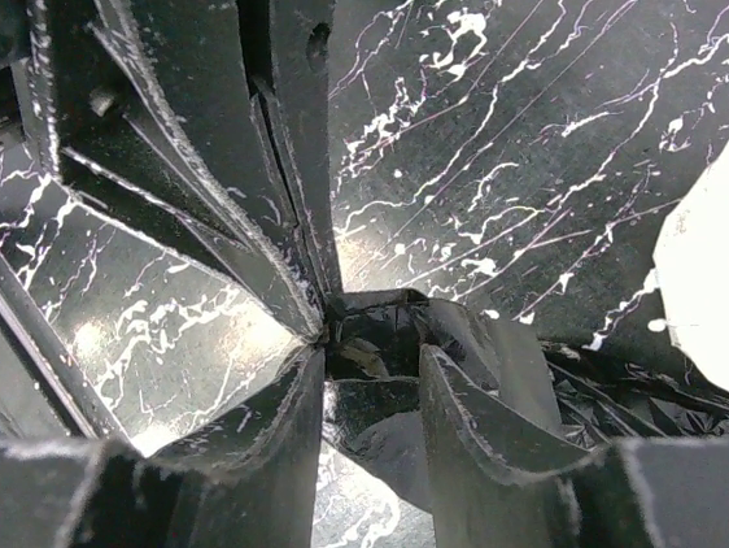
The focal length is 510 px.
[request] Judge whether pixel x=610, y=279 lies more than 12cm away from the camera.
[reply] yep
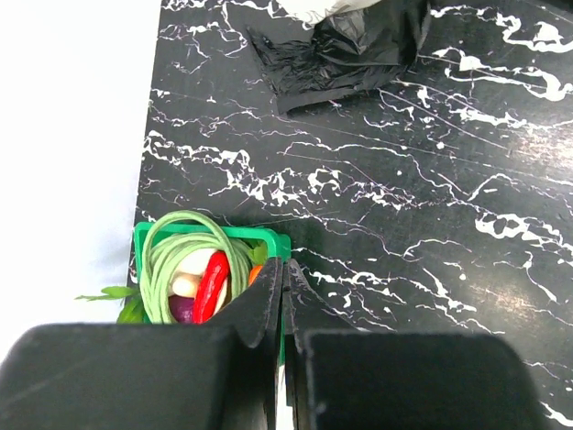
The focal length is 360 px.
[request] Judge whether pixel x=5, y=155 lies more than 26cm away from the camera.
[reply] yep
